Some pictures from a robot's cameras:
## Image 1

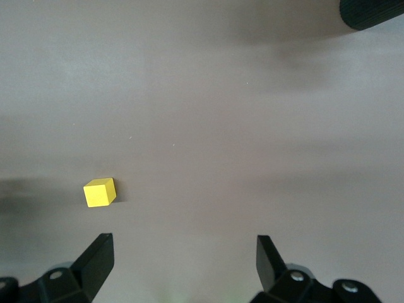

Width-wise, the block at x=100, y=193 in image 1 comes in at 7 centimeters.
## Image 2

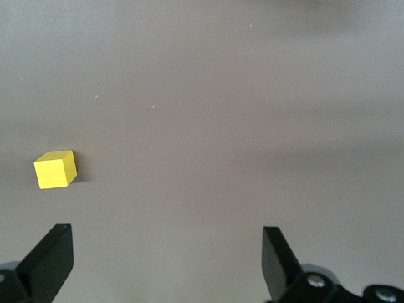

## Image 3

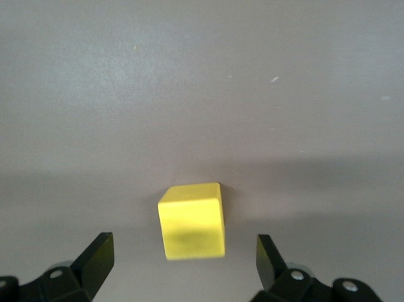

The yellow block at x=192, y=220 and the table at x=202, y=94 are 11 centimeters apart.
